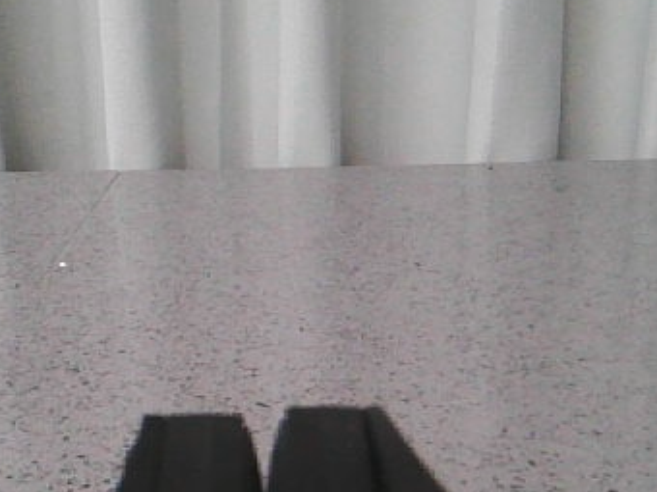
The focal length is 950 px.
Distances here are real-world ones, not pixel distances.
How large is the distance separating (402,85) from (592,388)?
0.389m

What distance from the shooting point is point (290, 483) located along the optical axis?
0.309 ft

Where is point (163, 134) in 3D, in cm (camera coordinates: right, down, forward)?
(-12.8, -8.7, 72.7)

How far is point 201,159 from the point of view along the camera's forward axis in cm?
74.6

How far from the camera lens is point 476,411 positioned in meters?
0.368

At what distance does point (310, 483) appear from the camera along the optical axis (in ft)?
0.310

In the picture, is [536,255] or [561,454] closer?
[561,454]

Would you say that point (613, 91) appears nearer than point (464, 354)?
No

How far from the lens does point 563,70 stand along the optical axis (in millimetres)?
728

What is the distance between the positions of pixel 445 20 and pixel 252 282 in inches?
12.32

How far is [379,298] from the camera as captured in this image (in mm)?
473

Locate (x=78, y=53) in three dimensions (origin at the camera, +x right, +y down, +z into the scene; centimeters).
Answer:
(-19.5, -15.1, 72.6)

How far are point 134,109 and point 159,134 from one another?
0.028 m

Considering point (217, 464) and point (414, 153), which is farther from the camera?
point (414, 153)

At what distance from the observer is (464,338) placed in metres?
0.430

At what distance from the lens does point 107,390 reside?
0.379 m

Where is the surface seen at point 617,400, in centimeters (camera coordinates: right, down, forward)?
(10.9, 5.9, 37.8)

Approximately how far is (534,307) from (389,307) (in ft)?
0.222

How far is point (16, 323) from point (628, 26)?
0.493 m

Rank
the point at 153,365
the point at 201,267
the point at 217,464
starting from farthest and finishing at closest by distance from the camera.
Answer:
the point at 201,267 > the point at 153,365 > the point at 217,464

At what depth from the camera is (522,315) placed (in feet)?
1.488

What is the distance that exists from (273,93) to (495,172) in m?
0.175

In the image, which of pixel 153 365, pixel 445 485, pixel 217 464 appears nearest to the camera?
pixel 217 464
